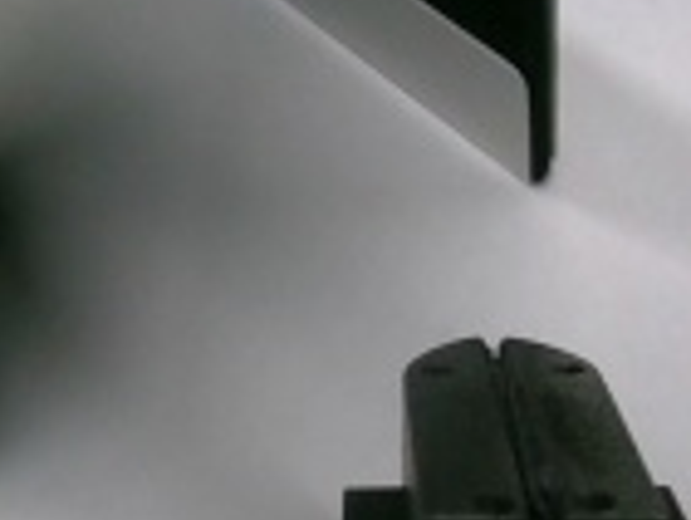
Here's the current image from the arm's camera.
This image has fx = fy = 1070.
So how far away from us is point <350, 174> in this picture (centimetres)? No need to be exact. Around 16 cm.
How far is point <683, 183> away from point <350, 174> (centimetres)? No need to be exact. The distance is about 5 cm.
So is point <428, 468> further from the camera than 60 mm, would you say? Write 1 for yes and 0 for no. 1
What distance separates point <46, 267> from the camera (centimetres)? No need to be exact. The depth is 15 cm.
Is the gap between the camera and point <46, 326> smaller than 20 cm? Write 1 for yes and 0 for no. 1
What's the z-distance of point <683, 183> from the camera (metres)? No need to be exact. Looks like 0.16 m.
